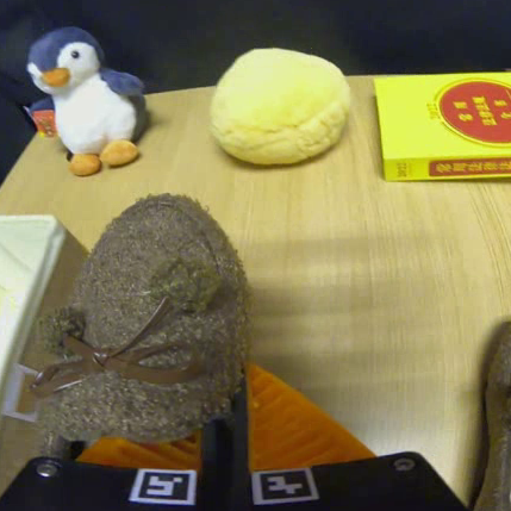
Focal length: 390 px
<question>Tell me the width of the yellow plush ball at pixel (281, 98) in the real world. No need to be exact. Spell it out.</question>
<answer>one hundred fifty-four millimetres</answer>
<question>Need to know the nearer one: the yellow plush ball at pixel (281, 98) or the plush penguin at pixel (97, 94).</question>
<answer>the yellow plush ball</answer>
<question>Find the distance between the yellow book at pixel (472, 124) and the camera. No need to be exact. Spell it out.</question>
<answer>three hundred seventy-four millimetres</answer>
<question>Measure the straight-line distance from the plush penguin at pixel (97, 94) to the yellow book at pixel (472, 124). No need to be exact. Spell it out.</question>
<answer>four hundred sixty-nine millimetres</answer>
